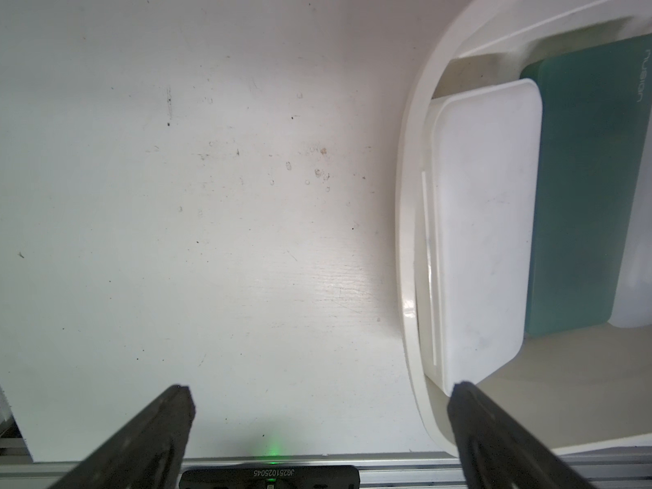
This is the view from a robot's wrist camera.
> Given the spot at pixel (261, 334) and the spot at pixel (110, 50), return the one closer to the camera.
The closer one is the spot at pixel (110, 50).
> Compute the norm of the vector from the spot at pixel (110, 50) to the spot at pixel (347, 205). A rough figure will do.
Straight line: 0.18 meters.
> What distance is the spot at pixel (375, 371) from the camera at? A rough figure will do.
I'd estimate 0.27 meters.
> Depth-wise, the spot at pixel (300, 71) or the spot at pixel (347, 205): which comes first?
The spot at pixel (300, 71), I think.
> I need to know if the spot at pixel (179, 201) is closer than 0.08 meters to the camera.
No
